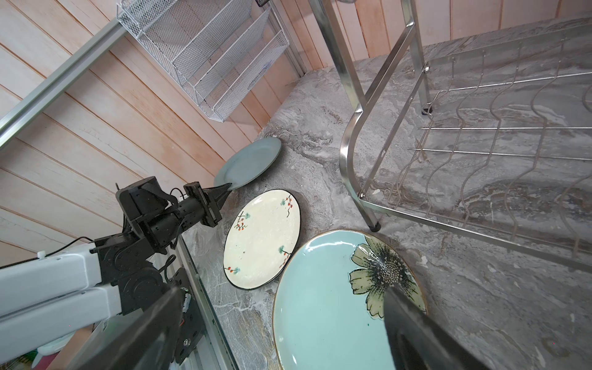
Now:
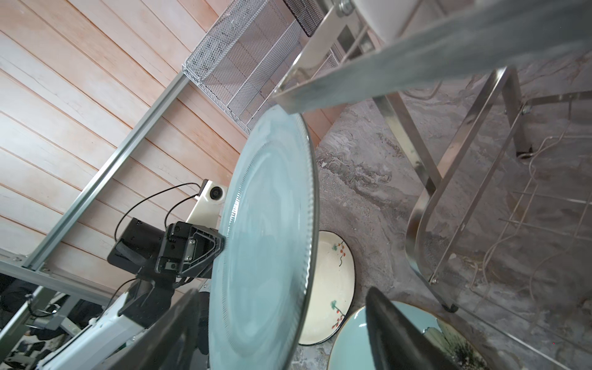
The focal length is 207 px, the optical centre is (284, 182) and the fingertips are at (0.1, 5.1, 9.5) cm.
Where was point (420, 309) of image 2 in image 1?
[353, 231]
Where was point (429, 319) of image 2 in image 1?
[359, 237]
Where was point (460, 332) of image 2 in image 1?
[381, 240]
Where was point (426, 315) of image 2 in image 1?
[358, 234]
